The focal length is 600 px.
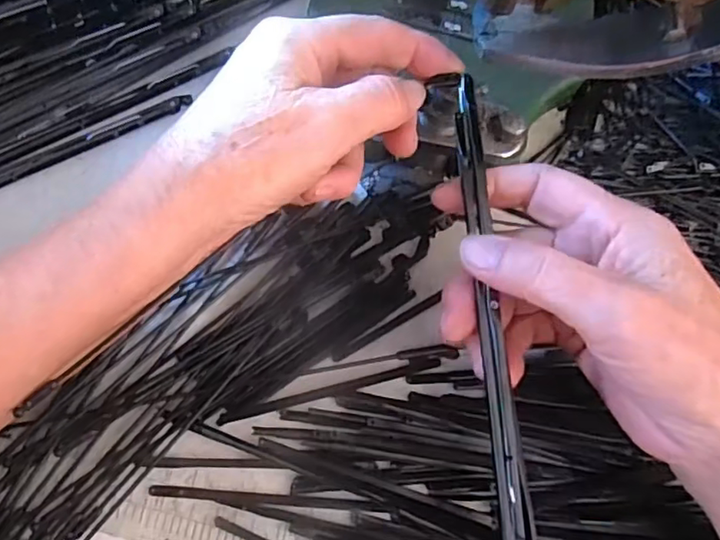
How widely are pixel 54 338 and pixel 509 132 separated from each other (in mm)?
211

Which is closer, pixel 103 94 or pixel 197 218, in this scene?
pixel 197 218

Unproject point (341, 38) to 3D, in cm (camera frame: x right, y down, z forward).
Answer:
(-0.7, -8.4, 21.4)

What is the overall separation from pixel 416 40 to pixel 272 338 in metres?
0.14

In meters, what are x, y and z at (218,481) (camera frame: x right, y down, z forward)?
(-0.060, 0.087, 0.246)

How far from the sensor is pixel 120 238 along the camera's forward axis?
17.9 cm

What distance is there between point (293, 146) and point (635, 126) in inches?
8.82

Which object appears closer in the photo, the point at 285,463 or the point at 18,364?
the point at 18,364

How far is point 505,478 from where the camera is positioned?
225 mm

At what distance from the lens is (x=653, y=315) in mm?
202

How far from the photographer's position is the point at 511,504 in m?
0.22

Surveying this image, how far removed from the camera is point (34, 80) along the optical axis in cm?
27.9

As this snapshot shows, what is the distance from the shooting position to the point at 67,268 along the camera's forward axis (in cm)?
17.8

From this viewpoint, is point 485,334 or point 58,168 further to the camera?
point 58,168

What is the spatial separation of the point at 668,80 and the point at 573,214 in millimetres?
163

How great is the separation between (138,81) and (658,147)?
0.900 ft

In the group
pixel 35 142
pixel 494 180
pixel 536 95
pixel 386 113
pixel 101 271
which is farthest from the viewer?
pixel 536 95

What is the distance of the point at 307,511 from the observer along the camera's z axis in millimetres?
249

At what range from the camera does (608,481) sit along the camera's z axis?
26.8 centimetres

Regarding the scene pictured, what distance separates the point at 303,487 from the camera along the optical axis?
0.25m

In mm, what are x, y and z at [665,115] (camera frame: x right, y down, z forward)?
(159, -83, 337)

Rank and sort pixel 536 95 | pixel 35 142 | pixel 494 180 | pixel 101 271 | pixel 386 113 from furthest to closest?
1. pixel 536 95
2. pixel 35 142
3. pixel 494 180
4. pixel 386 113
5. pixel 101 271

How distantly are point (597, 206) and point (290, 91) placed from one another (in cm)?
12.0
